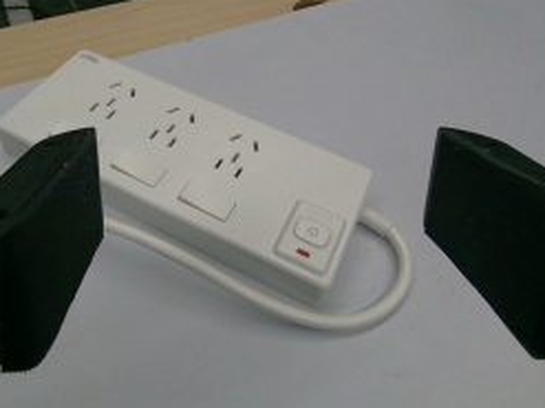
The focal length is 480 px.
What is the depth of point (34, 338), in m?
0.072
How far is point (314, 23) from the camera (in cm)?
41.4
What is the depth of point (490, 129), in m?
0.349
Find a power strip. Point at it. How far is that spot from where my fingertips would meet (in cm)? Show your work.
Where the fingertips would meet: at (276, 163), depth: about 11.2 cm
Power strip: at (252, 195), depth: about 26.6 cm
Forward = object depth - fingertip depth = 26.6 - 11.2 = 15.4 cm
Right of the fingertips: about 0.0 cm
Down from the fingertips: about 2.0 cm
Total distance = sqrt(forward^2 + right^2 + down^2) = sqrt(15.4^2 + 0.0^2 + 2.0^2) = 15.5 cm
